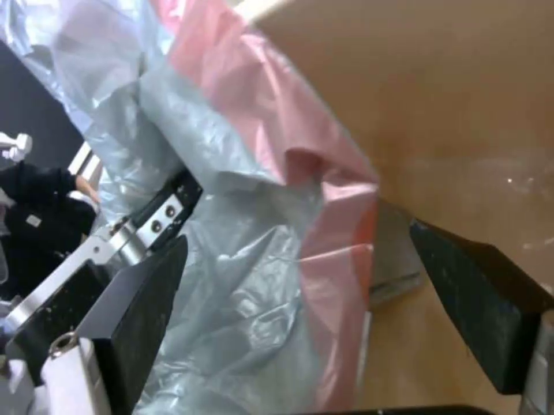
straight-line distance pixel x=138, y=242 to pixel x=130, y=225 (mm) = 9
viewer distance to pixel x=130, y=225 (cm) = 16.0
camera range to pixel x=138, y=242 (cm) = 16.1
